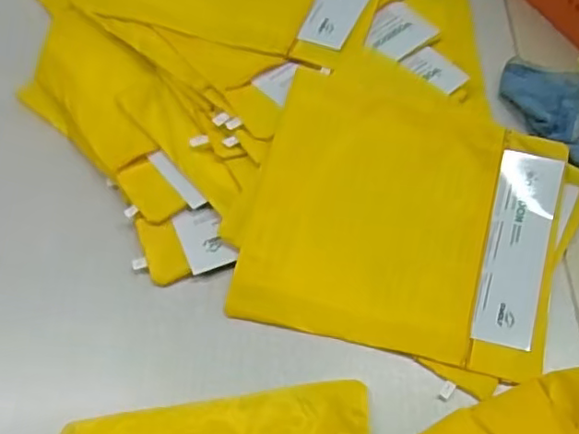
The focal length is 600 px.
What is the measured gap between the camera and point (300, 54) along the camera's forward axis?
0.69 meters

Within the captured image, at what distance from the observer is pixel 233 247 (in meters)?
0.60

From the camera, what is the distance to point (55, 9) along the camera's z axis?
0.81m

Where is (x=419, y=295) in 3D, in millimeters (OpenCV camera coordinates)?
(124, 75, 558)

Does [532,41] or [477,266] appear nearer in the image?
[477,266]

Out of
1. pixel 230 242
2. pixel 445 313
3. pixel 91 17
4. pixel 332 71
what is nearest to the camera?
pixel 445 313

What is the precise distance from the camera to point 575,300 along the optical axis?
1.763 feet

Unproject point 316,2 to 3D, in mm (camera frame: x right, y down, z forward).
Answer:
(38, -239, 745)

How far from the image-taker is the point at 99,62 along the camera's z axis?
2.448 feet

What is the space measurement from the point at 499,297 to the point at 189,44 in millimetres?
441

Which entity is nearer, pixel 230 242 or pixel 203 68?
pixel 230 242

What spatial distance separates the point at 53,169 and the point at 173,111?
13.8 cm

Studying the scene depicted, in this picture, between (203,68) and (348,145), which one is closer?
(348,145)

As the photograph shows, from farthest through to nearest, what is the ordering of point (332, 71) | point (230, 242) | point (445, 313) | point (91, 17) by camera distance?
point (91, 17) → point (332, 71) → point (230, 242) → point (445, 313)

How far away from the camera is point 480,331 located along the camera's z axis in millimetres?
526

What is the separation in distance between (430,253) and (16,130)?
0.47 m

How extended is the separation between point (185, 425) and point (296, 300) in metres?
0.15

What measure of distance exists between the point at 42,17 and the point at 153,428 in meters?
0.53

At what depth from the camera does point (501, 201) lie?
59.3 cm

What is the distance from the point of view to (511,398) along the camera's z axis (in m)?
0.45

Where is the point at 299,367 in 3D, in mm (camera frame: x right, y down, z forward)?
(9, 140, 544)

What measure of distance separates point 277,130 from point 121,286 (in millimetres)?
216

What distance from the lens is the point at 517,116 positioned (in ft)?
2.18
